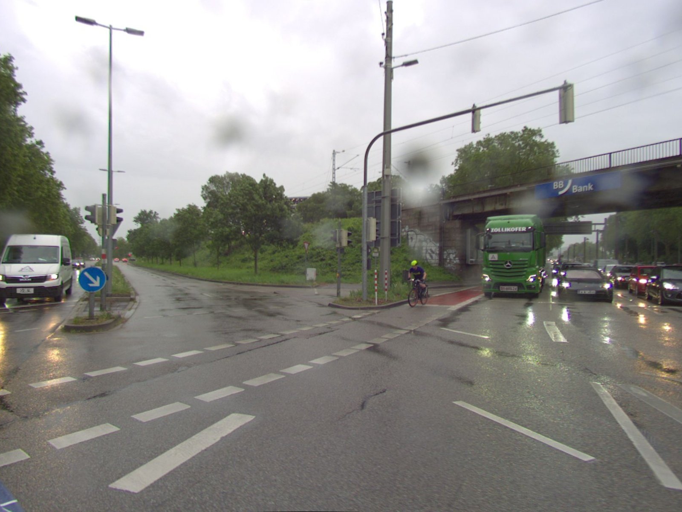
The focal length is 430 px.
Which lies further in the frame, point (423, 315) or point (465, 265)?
point (465, 265)

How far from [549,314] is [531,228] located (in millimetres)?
7079

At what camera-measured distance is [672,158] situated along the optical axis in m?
22.5

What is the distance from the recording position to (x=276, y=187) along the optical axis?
35898 millimetres

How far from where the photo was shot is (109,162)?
15600 millimetres

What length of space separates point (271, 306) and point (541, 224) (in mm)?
14516

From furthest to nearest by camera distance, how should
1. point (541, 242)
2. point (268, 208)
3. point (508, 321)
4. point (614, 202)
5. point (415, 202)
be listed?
point (415, 202), point (268, 208), point (614, 202), point (541, 242), point (508, 321)

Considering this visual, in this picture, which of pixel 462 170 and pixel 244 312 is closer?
pixel 244 312

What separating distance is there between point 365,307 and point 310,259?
2527 cm

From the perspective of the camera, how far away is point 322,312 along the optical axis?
45.2ft

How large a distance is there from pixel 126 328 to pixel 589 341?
998 cm

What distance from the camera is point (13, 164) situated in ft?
88.1

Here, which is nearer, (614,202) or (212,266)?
(614,202)

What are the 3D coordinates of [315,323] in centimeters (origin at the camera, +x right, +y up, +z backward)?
(-64, -165, -1067)

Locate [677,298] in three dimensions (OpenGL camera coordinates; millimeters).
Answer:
(12529, -1529, -16848)

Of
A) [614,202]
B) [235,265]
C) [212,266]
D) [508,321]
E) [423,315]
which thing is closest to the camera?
[508,321]

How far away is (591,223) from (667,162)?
48178 mm

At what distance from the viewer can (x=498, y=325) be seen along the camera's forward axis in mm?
11076

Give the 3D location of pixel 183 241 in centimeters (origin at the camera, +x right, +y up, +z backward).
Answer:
(-2318, 202, -6104)

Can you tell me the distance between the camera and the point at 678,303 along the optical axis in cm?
1676

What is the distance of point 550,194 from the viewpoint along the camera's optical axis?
88.1ft

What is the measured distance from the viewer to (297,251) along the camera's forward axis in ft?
149

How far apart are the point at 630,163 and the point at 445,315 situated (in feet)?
58.4
